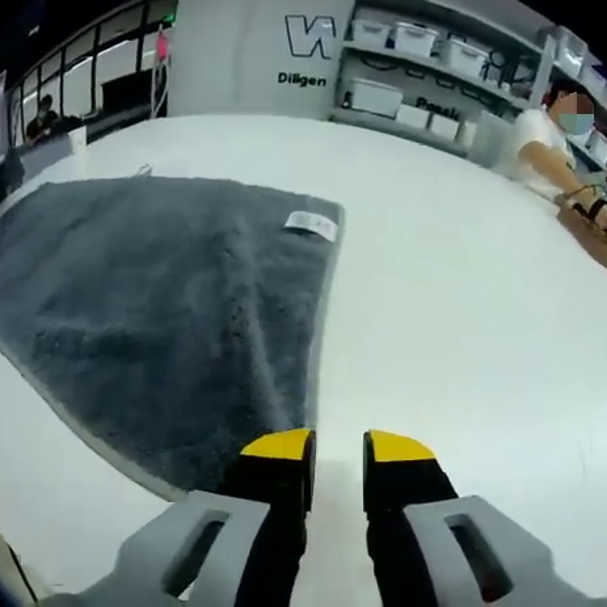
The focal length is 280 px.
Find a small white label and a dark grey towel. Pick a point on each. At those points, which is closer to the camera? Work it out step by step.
Small white label: at (316, 223), depth ≈ 28.2 cm
Dark grey towel: at (155, 304), depth ≈ 18.2 cm
Depths: 18.2 < 28.2
Closer: dark grey towel
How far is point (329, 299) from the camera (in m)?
0.22
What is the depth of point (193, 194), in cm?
30.7
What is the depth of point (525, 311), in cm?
25.7
